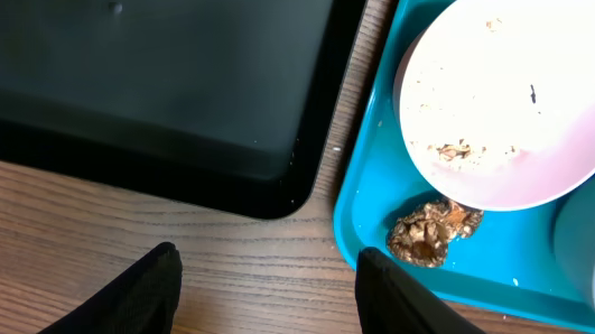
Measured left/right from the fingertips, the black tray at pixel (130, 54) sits 84 millimetres to the left.
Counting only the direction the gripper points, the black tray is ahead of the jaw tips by 147 millimetres.
